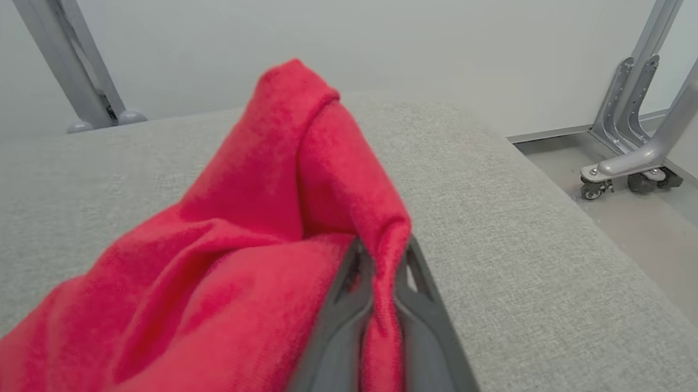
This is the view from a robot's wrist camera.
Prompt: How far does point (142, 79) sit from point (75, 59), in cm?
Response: 8.2

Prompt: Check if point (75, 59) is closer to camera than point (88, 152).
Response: no

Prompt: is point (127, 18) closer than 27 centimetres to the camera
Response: no

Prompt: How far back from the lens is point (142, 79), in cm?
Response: 55.9

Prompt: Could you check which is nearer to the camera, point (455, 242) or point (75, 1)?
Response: point (455, 242)

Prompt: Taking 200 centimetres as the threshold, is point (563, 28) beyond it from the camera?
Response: no

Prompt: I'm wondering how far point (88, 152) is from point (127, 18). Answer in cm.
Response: 30.3

